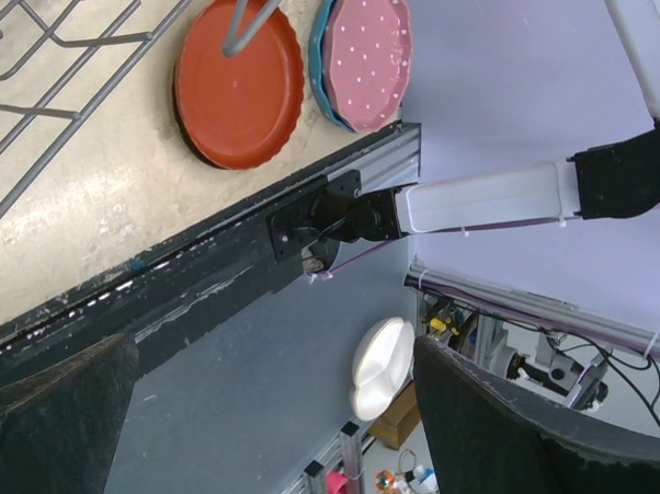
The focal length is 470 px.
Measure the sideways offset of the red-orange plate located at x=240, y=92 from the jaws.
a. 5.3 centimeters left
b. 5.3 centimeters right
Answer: a
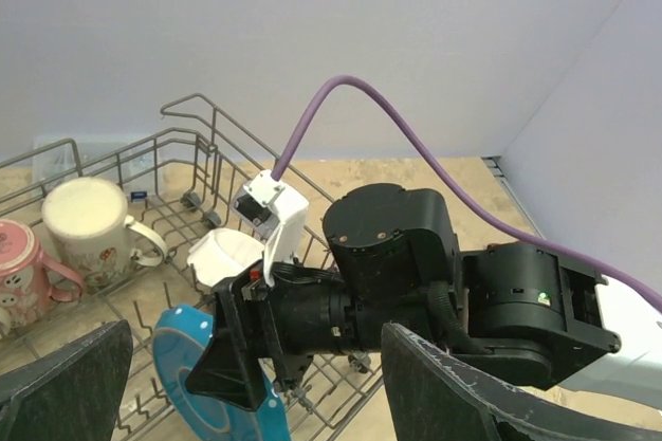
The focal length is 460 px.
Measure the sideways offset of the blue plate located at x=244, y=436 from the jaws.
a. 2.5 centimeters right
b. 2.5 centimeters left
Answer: b
